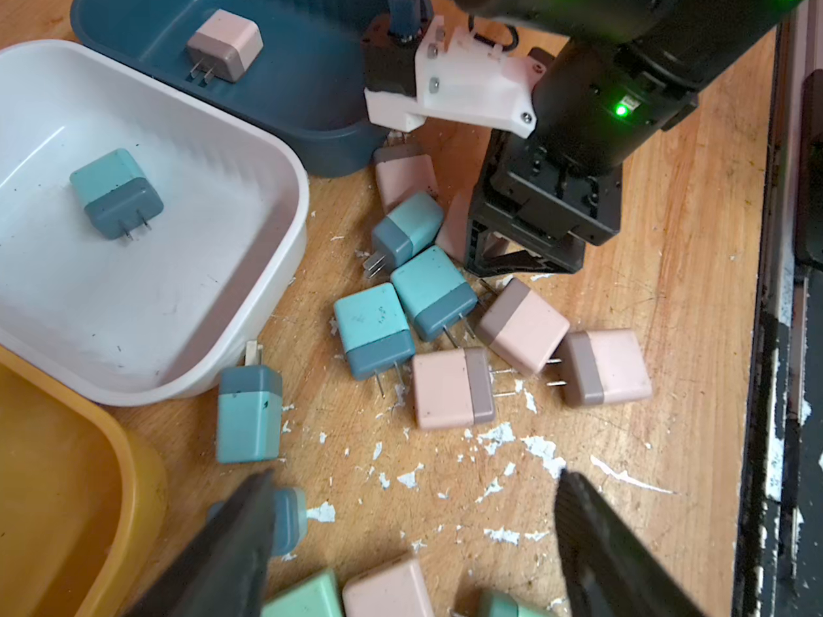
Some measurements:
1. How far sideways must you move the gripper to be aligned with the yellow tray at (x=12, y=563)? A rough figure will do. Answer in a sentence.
To be in line with the yellow tray at (x=12, y=563), the fingertips should slide 21 centimeters to the left.
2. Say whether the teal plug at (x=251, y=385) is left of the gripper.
Yes.
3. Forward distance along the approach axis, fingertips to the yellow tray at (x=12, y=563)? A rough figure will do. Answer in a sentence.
Depth-wise, along the approach, the yellow tray at (x=12, y=563) lies in front of the fingers by 7 centimeters.
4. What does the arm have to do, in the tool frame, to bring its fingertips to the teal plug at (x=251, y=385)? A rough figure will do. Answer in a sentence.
The fingertips will meet the teal plug at (x=251, y=385) after a gripper-frame move of 8 centimeters to the left, 8 centimeters down and 12 centimeters forward.
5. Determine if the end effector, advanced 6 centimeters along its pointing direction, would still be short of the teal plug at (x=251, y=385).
Yes.
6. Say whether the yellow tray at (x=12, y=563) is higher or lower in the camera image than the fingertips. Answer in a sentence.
The yellow tray at (x=12, y=563) is lower in the camera image.
